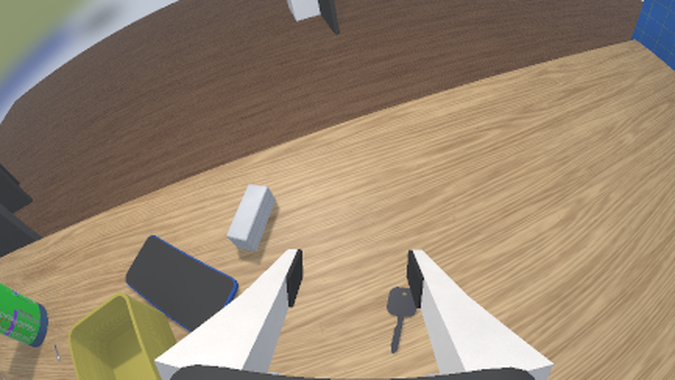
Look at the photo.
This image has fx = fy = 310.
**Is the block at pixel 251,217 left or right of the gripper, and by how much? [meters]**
left: 0.10

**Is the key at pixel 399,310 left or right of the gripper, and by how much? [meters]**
right: 0.04

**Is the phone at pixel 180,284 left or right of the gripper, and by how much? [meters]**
left: 0.18

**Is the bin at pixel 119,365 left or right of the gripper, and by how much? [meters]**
left: 0.25

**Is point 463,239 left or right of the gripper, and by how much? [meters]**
right: 0.10

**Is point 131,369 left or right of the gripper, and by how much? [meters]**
left: 0.23

